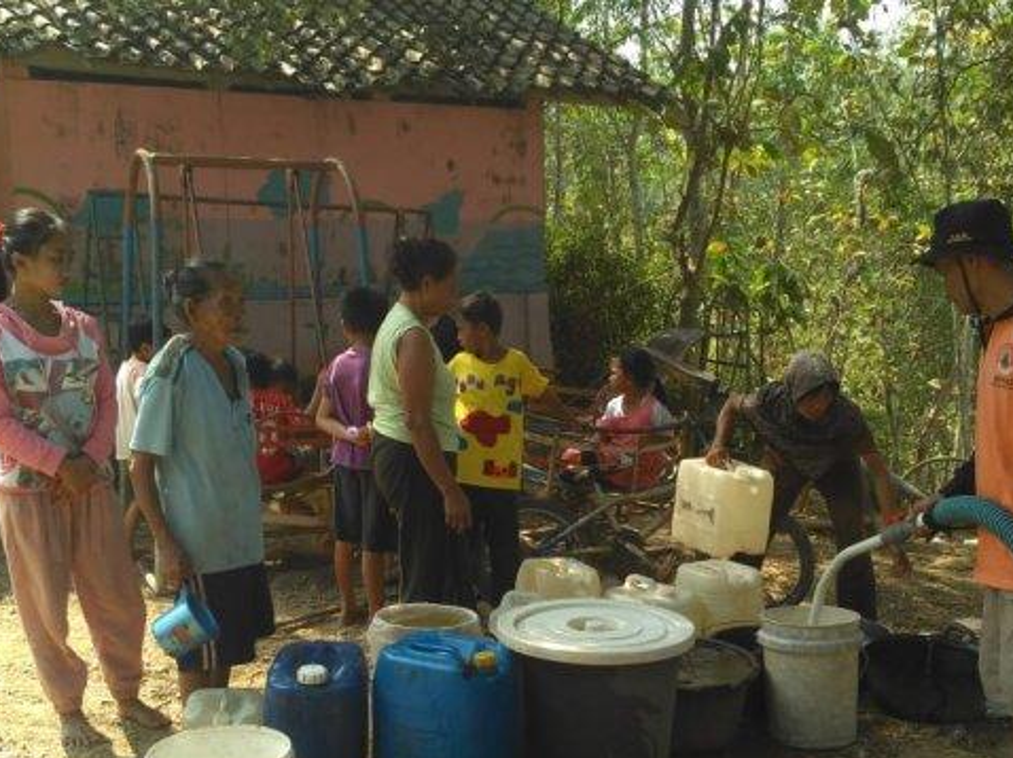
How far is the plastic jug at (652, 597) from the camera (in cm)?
464.5
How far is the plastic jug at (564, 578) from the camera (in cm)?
487.5
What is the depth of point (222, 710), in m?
3.656
